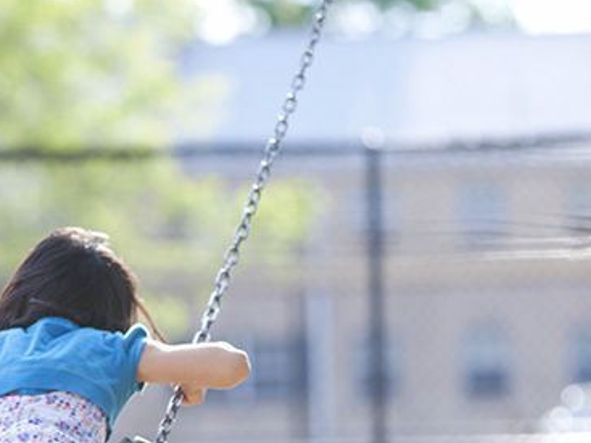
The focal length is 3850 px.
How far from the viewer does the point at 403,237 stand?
1959 centimetres

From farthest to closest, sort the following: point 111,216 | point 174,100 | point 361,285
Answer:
point 174,100 → point 111,216 → point 361,285

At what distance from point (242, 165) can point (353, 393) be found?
18.4 meters

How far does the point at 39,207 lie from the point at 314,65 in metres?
11.5

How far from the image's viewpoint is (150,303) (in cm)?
3524

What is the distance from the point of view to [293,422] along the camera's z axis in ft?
169

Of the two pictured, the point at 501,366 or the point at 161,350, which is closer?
the point at 161,350

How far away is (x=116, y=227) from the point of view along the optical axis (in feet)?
112

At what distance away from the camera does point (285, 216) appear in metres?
39.5

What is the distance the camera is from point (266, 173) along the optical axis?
31.4 ft

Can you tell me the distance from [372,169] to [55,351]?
9.99 meters

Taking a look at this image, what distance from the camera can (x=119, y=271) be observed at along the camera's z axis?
29.6ft

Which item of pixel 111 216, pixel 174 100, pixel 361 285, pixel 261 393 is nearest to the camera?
pixel 361 285

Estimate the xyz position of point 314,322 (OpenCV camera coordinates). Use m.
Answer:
(0.29, 1.54, 58.61)

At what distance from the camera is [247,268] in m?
20.8

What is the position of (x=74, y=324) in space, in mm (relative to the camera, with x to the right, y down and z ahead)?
(-509, 238, 8885)

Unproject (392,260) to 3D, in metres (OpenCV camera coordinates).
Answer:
(0.51, 0.20, 20.27)

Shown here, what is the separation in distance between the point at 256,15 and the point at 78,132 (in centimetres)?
3174

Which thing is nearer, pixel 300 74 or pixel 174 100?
pixel 300 74

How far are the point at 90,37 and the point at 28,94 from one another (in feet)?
7.75

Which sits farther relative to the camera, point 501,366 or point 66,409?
point 501,366

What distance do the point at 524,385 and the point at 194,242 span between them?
99.4 feet

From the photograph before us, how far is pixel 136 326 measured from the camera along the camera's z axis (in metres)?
8.91
